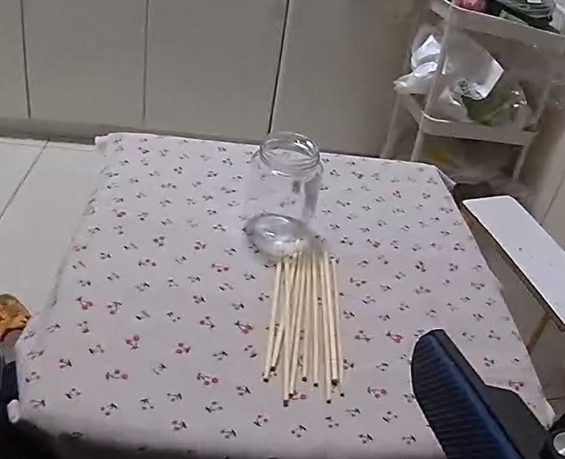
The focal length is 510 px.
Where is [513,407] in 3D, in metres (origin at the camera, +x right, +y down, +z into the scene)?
(0.047, 0.036, 0.091)

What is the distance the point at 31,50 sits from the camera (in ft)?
4.174

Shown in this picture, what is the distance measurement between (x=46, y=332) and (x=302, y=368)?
9.53 inches

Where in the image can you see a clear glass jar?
[284, 192]

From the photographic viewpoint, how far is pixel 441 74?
1.128 metres

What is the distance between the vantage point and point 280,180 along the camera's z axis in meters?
0.547

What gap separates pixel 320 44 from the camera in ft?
4.293

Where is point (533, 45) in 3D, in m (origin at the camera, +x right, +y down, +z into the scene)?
(0.624, -0.426, 1.077)

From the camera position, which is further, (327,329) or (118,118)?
(118,118)

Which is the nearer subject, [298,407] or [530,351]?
[298,407]

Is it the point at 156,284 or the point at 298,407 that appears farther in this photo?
the point at 156,284

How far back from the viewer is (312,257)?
1.972 ft

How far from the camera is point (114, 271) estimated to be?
1.703ft

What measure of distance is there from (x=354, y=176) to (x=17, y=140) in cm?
116.3

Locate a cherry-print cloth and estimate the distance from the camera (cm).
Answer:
[175, 316], 49.1 cm

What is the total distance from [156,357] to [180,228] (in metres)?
0.195

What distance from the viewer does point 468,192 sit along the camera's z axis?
4.497 ft

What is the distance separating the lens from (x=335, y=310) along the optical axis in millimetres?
536

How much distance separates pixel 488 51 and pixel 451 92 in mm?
146
